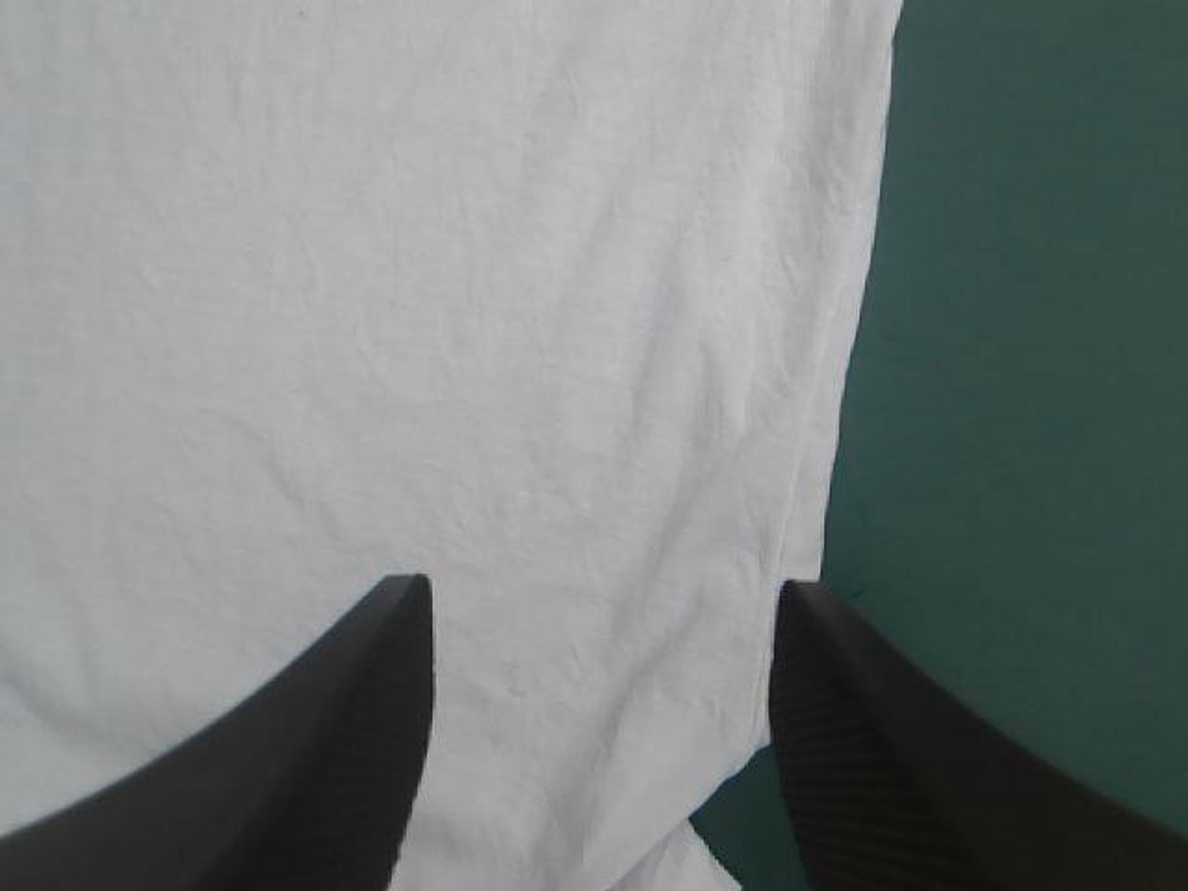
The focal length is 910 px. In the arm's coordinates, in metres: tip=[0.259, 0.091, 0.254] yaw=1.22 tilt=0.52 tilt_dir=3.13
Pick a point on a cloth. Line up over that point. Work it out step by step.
Cloth: pixel (468, 292)
Where the gripper would land: (692, 576)
Error right in the image ≈ -0.076 m
Error up in the image ≈ 0.091 m
Image right, in the arm's axes = (cos(yaw), sin(yaw)) = (cos(1.22), sin(1.22)) = (0.344, 0.939)
Image up, in the arm's axes = (-sin(yaw), cos(yaw)) = (-0.939, 0.344)
Move = error right · image right + error up · image up = -0.076 · (0.344, 0.939) + 0.091 · (-0.939, 0.344) = (-0.112, -0.040) m
New position = tip + move = (0.259, 0.091) + (-0.112, -0.040) = (0.147, 0.051) m
Length of the move = √((-0.112)² + (-0.040)²) = 0.119 m
Lined up before the move (within 0.02 m)? 0.119 ≥ 0.02, so no
